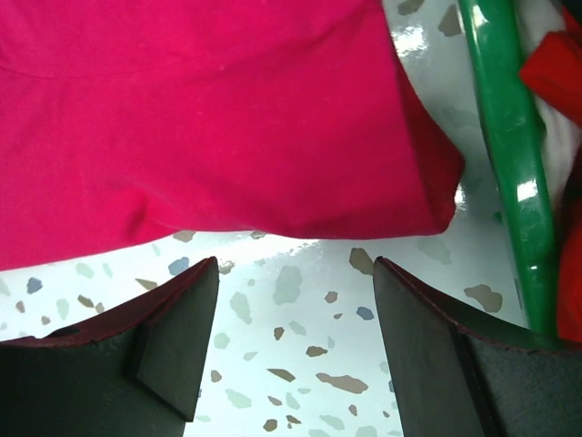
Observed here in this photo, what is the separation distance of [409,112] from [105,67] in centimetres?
15.9

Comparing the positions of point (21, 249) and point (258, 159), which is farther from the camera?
point (21, 249)

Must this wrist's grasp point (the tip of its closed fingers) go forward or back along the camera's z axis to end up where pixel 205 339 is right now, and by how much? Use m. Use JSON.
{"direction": "back", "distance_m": 0.020}

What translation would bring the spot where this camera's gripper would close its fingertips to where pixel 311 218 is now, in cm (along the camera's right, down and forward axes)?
(0.8, -2.0, 2.4)

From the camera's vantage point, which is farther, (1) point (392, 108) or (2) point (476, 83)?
(1) point (392, 108)

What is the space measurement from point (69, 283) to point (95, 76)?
149 millimetres

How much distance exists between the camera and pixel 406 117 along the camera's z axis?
0.501ft

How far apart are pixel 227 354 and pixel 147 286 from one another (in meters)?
0.070

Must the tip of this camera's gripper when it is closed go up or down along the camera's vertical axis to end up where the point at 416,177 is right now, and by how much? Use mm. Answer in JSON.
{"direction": "up", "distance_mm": 38}

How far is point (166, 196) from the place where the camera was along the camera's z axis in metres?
0.200

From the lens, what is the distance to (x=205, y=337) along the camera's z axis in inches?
5.02

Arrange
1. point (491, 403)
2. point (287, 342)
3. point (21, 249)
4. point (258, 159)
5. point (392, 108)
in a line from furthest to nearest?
point (21, 249) → point (287, 342) → point (258, 159) → point (392, 108) → point (491, 403)

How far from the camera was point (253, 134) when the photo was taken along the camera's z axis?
17.7 centimetres

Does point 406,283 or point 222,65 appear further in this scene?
point 222,65

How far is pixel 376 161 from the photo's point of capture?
0.521ft

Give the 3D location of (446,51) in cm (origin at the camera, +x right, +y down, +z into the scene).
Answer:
(6.2, -7.2, 14.9)

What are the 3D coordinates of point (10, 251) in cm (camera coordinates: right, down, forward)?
(-20.9, 2.0, 25.7)

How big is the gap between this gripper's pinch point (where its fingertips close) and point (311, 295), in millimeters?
59

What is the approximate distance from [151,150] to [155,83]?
35 mm

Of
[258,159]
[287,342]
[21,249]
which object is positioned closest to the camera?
[258,159]

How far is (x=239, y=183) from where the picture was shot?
0.610 ft

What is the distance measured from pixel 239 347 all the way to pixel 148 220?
0.098 metres

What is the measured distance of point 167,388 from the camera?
92mm

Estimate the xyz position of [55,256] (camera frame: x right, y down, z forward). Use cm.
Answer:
(-16.9, 2.2, 24.6)

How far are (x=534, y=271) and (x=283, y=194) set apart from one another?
110 millimetres

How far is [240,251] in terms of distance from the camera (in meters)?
0.208

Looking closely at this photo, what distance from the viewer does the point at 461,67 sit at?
0.149 metres
